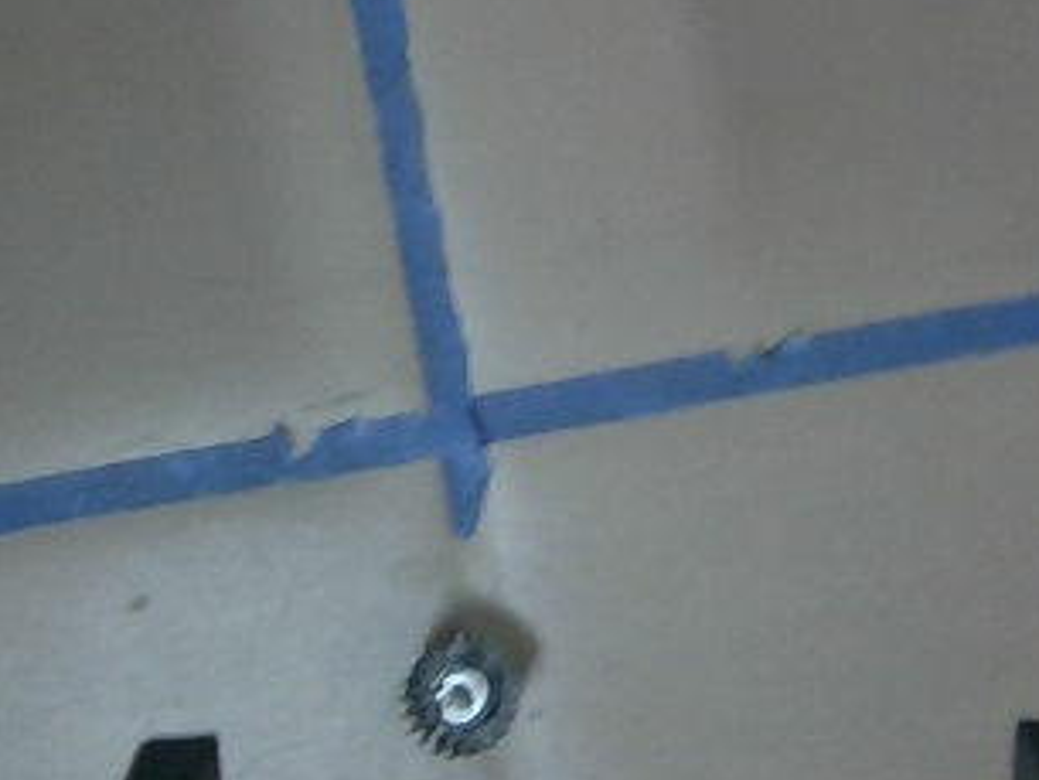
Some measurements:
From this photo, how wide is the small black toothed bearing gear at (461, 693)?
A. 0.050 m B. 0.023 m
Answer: B
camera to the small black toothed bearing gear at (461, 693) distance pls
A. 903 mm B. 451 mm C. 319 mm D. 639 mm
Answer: C
